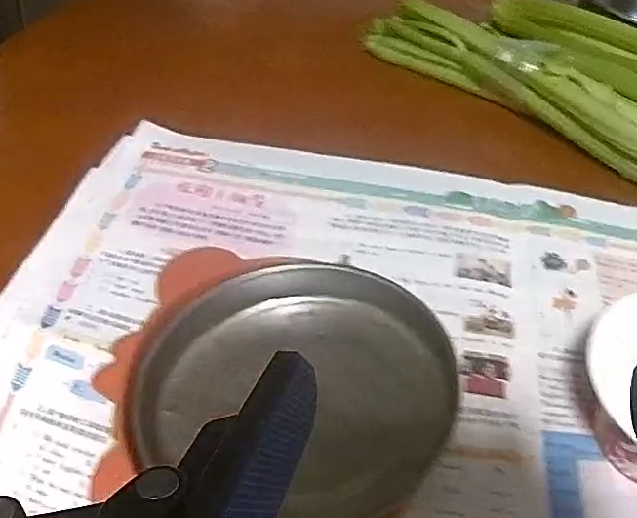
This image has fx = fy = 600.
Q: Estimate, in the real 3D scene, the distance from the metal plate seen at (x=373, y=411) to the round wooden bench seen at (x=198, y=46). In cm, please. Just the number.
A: 40.5
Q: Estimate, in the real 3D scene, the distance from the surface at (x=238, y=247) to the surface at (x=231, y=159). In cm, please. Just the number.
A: 8.6
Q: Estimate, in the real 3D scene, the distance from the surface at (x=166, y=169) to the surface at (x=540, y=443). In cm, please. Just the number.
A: 29.2
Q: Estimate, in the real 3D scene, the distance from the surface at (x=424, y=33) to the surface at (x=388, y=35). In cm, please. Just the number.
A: 3.8
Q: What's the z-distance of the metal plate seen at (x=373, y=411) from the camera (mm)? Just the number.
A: 255
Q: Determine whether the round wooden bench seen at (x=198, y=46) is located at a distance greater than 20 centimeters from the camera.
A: Yes.
